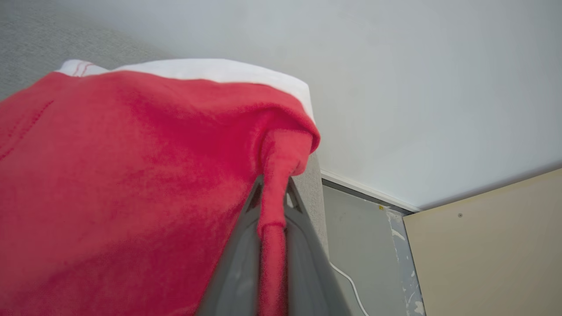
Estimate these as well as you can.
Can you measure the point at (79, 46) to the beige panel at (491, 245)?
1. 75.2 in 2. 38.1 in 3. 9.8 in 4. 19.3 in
2. 38.1 in
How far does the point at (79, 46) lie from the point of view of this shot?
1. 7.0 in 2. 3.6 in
1. 7.0 in
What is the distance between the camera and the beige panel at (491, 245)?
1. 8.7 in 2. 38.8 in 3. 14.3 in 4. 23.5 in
4. 23.5 in
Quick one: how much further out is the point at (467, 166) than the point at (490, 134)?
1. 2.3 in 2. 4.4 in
2. 4.4 in
